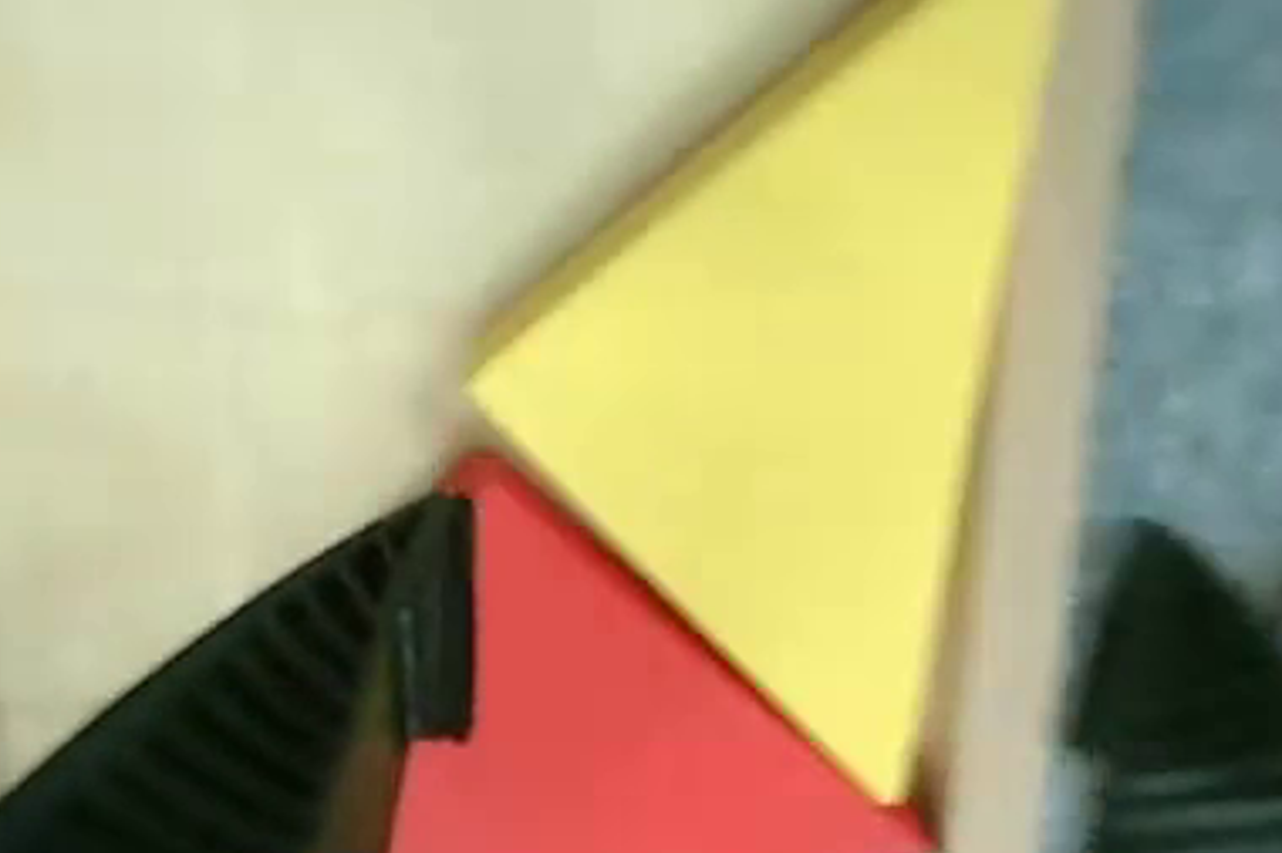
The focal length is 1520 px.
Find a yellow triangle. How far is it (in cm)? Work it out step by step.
Position in the image: (747, 375)
Opposite edges: (564, 264), (988, 346)
Apparent span = √((988 - 564)² + (346 - 264)²) = 432 px
Actual span ≈ 4.2 cm
Depth = focal length × actual span / apparent span = 1520 × 4.2 / 432 = 14.8 cm
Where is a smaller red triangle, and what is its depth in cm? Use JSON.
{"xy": [625, 760], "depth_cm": 15.8}
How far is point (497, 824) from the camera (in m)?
0.159
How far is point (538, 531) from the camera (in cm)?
14.8
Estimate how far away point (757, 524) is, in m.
0.150
